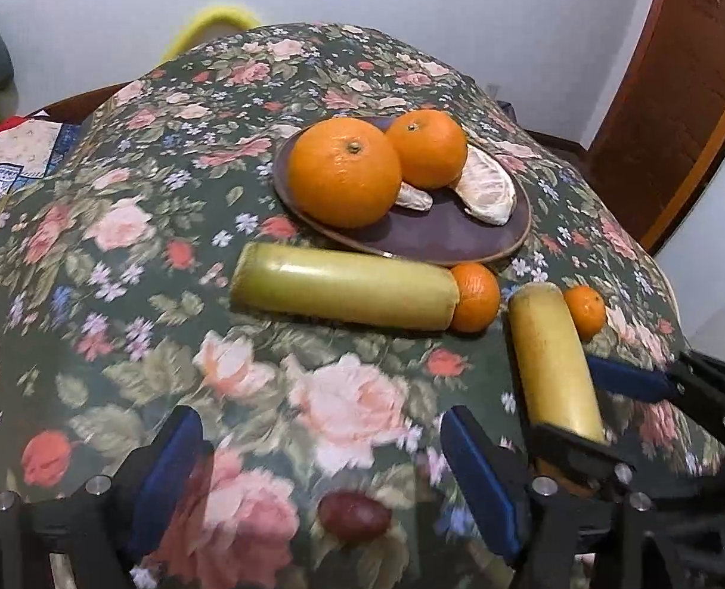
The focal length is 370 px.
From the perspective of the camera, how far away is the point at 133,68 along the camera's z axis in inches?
39.62

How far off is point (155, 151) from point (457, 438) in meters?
0.308

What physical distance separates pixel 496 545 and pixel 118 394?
14.7 cm

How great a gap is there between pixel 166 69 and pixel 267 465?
1.995 ft

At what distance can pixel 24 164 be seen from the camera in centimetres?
48.8

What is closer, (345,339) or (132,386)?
(132,386)

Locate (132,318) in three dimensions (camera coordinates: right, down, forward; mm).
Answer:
(-112, 11, 154)

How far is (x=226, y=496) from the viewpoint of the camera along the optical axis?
0.117 metres

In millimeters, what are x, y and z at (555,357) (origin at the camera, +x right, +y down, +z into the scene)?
(94, 29, 159)

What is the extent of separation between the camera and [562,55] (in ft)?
4.699

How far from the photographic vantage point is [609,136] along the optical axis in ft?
5.624

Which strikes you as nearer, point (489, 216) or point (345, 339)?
point (345, 339)

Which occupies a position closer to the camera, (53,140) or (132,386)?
(132,386)

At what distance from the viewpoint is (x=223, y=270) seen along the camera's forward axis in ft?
0.627

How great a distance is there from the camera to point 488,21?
1251mm

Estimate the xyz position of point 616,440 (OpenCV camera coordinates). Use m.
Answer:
(0.149, 0.080, 0.161)

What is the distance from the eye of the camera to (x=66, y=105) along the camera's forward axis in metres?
0.565

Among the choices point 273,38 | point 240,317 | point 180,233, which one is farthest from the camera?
point 273,38

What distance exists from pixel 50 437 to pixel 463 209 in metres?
0.290

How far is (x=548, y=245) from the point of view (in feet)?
0.840

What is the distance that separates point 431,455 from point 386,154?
0.156 meters

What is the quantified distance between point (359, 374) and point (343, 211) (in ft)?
0.291

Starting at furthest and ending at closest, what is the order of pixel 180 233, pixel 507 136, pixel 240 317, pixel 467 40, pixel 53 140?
pixel 467 40 → pixel 53 140 → pixel 507 136 → pixel 180 233 → pixel 240 317
